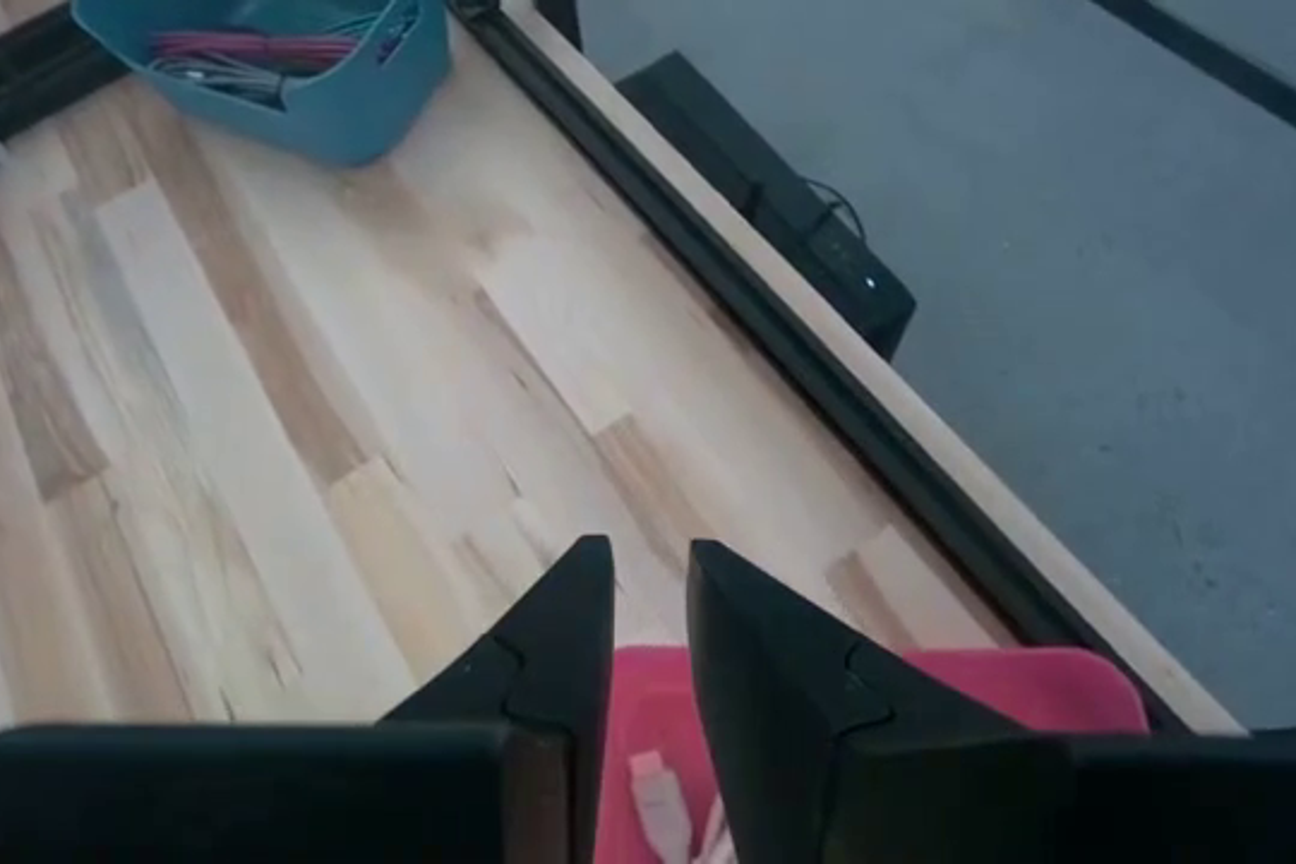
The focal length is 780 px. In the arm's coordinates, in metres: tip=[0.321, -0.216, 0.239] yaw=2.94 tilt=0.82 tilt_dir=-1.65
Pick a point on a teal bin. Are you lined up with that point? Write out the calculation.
Teal bin: at (349, 109)
Going straight down, the gripper lands at: (675, 730)
Gap right in the picture ~ -0.165 m
Gap up in the picture ~ 0.323 m
Picture right, in the arm's axes = (cos(yaw), sin(yaw)) = (cos(2.94), sin(2.94)) = (-0.980, 0.200)
Picture up, in the arm's axes = (-sin(yaw), cos(yaw)) = (-0.200, -0.980)
Move = gap right * picture right + gap up * picture up = -0.165 * (-0.980, 0.200) + 0.323 * (-0.200, -0.980) = (0.097, -0.350) m
New position = tip + move = (0.321, -0.216) + (0.097, -0.350) = (0.418, -0.566) m
Length of the move = sqrt(0.097**2 + (-0.350)**2) = 0.363 m
Lined up (within 0.02 m)? 0.363 >= 0.02, so no
